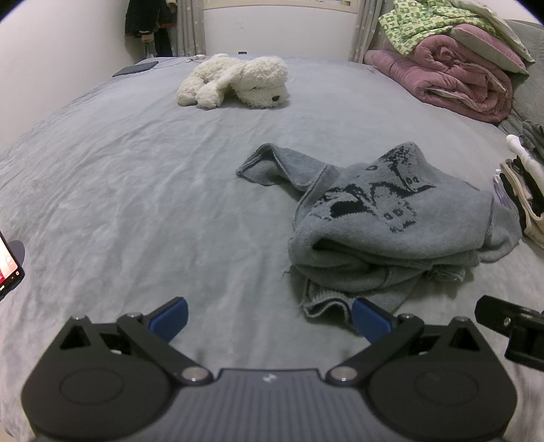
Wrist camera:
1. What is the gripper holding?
The gripper isn't holding anything.
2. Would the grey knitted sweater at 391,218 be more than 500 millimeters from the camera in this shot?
no
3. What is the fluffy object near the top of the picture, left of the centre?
It is a cream-coloured plush toy.
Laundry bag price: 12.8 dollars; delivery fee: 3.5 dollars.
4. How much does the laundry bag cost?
The laundry bag costs 12.8 dollars.
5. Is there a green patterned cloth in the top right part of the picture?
Yes, a green patterned cloth lies on top of the pile there.
